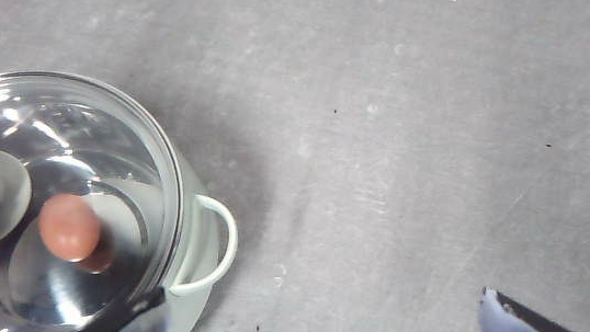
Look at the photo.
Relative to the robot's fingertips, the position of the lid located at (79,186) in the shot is higher.
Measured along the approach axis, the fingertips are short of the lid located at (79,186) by 303 mm.
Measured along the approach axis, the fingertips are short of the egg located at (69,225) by 237 mm.
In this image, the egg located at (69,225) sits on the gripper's left.
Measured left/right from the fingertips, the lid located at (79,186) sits 218 mm to the left.
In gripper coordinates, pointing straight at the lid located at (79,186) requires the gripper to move down.
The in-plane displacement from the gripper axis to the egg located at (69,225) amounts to 197 mm to the left and 81 mm down.
